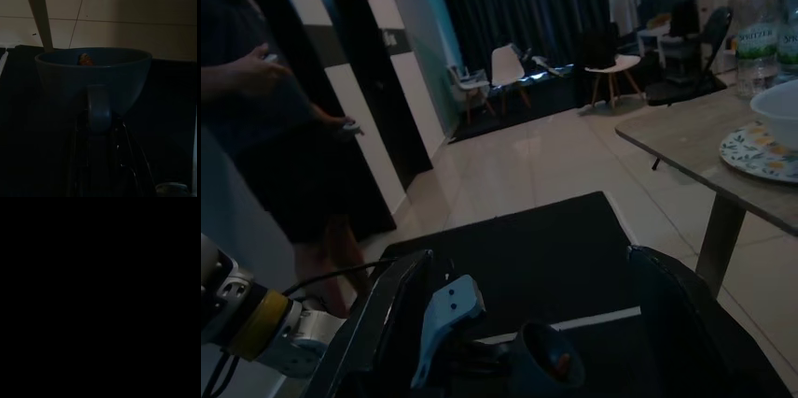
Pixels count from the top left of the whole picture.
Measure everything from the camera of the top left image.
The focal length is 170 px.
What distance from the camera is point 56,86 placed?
125 mm

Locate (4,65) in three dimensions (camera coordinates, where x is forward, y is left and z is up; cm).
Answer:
(64.2, 37.4, 13.0)

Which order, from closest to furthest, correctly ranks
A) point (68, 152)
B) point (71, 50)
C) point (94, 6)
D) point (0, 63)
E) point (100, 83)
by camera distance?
point (68, 152), point (100, 83), point (71, 50), point (0, 63), point (94, 6)

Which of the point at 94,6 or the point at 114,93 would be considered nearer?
the point at 114,93

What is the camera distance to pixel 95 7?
92.3 centimetres

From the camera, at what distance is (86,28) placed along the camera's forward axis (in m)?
0.870

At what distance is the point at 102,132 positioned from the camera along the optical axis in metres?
0.087

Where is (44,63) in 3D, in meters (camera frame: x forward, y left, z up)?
(0.126, 0.042, 0.027)

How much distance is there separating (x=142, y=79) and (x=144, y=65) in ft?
0.039

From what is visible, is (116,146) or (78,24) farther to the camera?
(78,24)

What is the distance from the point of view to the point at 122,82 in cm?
11.7

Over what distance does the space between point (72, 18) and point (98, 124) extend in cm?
93.4

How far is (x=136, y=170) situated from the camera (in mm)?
70

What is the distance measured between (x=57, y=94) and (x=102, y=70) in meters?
0.044

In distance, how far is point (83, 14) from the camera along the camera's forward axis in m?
0.918

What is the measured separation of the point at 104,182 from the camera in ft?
0.333

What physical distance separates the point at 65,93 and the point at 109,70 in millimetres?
38
